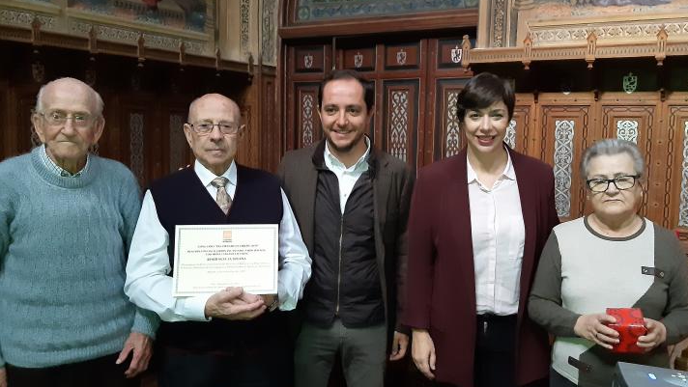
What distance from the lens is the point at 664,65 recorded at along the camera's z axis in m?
4.07

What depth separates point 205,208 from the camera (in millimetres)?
1871

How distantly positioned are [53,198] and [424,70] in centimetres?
413

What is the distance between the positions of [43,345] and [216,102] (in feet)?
3.02

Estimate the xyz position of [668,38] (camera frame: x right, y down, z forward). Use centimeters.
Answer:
(235, -113, 402)

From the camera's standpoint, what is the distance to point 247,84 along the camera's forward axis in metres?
5.96

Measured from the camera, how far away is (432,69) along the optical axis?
533 cm

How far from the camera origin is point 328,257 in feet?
7.01

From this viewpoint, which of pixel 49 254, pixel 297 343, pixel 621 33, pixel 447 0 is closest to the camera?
pixel 49 254

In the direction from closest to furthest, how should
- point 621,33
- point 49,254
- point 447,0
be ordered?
point 49,254 < point 621,33 < point 447,0

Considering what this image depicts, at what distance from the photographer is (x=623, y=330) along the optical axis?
4.85 feet

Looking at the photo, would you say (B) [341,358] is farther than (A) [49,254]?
Yes

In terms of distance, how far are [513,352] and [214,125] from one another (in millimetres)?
1253

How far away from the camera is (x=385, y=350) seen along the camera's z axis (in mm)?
2195

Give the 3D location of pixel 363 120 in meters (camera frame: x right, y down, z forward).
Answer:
(0.08, -0.28, 2.17)

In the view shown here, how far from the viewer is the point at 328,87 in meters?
2.15

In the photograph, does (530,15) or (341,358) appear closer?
(341,358)

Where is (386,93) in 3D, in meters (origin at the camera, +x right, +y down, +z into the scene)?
(0.42, -1.00, 5.59)

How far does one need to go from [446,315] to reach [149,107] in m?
4.11

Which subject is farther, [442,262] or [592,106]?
[592,106]

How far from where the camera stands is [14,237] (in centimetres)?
176

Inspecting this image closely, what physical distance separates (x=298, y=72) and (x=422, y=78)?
139cm

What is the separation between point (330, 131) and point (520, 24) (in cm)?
310
